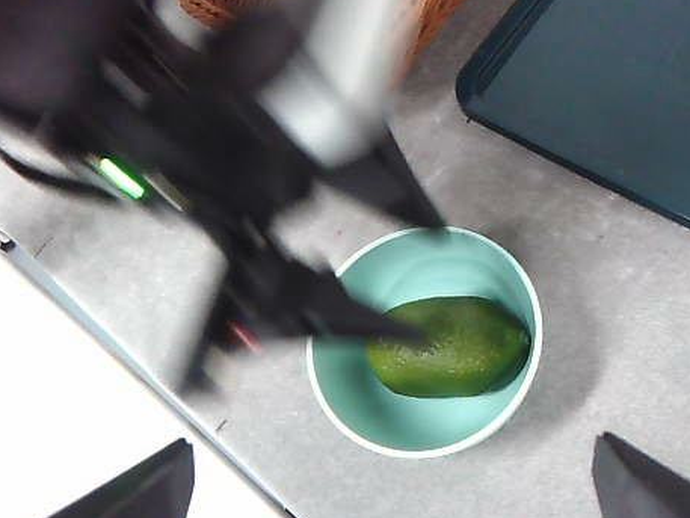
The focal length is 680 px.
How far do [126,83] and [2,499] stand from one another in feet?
1.203

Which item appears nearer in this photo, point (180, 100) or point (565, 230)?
point (180, 100)

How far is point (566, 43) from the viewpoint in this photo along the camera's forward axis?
0.433 m

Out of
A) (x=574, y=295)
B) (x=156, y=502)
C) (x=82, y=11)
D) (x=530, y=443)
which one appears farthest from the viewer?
(x=574, y=295)

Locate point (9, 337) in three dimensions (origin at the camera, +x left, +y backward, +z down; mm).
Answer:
(241, -510, 57)

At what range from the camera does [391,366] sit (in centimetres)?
34.1

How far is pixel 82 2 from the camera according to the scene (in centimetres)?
17.4

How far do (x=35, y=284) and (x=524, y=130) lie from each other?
14.51 inches

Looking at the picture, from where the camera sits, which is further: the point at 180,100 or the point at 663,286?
the point at 663,286

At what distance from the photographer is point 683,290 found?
0.344 meters

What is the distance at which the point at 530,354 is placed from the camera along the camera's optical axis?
329mm

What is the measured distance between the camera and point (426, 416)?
1.171 ft

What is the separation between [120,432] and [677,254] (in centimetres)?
35.0

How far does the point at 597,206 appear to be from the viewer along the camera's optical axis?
0.382 m

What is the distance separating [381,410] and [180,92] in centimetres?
21.1

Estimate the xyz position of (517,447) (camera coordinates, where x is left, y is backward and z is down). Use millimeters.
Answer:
(-89, -345, 98)

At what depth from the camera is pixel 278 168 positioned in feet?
0.726

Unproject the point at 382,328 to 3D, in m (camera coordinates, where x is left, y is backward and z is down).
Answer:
(-0.015, -0.263, 0.027)

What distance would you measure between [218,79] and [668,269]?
10.41 inches

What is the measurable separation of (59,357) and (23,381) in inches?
1.23

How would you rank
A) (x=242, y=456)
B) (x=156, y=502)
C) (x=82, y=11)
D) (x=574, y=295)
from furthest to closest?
(x=242, y=456), (x=574, y=295), (x=82, y=11), (x=156, y=502)

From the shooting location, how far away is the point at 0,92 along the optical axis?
179mm

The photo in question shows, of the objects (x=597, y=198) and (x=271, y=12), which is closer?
(x=271, y=12)
